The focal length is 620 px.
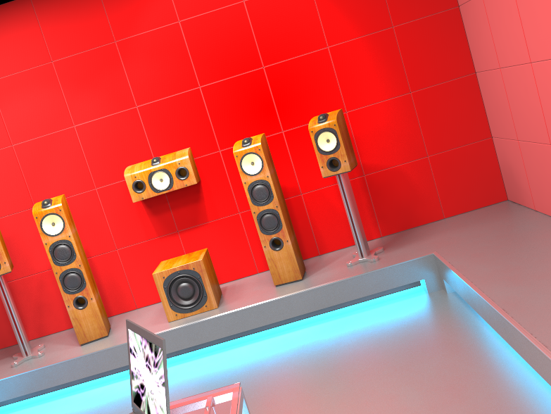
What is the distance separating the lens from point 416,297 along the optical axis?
4.09 meters

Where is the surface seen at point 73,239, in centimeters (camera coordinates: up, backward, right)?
(-23, -429, -139)

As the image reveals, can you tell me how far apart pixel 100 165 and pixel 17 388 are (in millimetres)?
1677

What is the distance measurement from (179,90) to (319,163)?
4.10 feet

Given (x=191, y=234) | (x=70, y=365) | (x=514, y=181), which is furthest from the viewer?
(x=191, y=234)

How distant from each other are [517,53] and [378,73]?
3.60 ft

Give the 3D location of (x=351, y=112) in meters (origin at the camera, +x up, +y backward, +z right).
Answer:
(0.71, -4.69, 0.57)

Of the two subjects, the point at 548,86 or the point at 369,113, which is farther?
the point at 369,113

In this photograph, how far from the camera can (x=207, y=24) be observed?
459 cm

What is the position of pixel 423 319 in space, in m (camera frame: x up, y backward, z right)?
(-0.66, -3.71, 0.87)

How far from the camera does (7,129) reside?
185 inches

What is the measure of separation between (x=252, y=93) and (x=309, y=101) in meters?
0.44

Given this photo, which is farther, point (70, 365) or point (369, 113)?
point (369, 113)

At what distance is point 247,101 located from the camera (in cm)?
467

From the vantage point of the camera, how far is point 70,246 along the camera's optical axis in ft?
14.1

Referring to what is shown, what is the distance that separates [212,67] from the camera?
182 inches

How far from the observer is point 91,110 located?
15.4ft

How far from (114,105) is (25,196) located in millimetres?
986

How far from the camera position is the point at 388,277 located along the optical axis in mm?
4077

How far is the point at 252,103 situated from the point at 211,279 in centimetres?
135

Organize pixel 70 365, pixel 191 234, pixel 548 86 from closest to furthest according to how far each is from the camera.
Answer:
pixel 548 86, pixel 70 365, pixel 191 234

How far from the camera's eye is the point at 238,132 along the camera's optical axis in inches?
185

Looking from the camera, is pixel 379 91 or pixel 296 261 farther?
pixel 379 91
